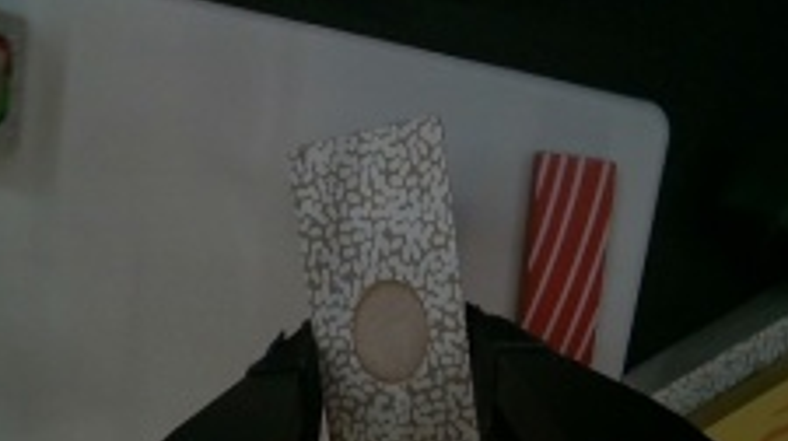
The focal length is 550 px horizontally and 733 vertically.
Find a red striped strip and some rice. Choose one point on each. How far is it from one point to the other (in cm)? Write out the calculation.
Red striped strip: pixel (572, 236), depth ≈ 18.9 cm
Rice: pixel (383, 320), depth ≈ 12.6 cm
Difference across the image ≈ 7.0 cm
Depth difference = 18.9 - 12.6 = 6.3 cm
Total distance = √(difference across the image² + depth difference²) = √(7.0² + 6.3²) = 9.4 cm
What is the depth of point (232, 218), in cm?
20.8
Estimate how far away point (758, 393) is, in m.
0.172
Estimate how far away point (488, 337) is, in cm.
12.2
